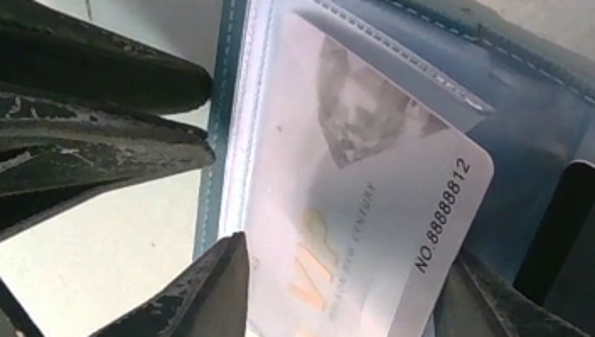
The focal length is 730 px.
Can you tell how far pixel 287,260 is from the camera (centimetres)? 16.2 centimetres
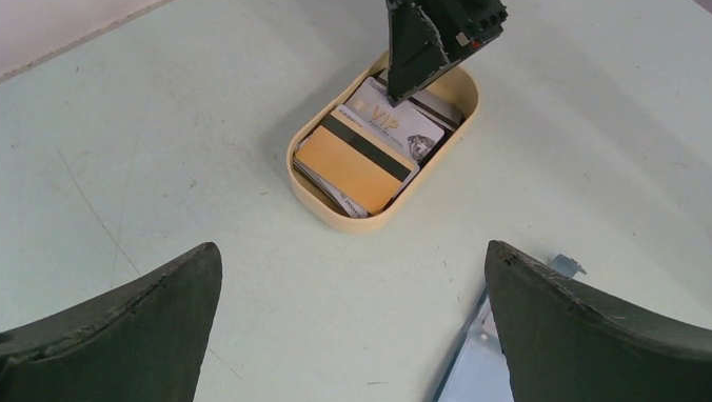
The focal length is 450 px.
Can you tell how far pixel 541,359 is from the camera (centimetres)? 10.4 centimetres
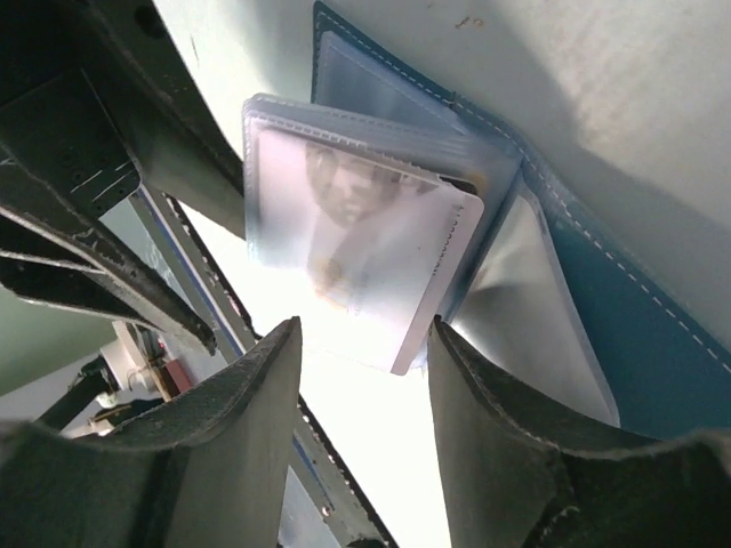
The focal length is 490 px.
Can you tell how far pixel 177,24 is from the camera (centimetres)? 24.4 centimetres
